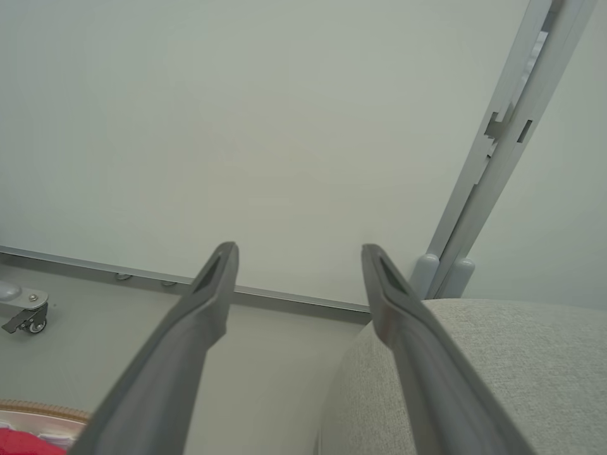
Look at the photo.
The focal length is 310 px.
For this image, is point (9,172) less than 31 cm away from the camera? No.
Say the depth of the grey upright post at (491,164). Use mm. Around 509 mm.
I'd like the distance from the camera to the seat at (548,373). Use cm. Around 24.9 cm.
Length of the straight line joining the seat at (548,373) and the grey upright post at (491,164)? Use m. Around 0.356 m.
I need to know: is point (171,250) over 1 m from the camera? No.
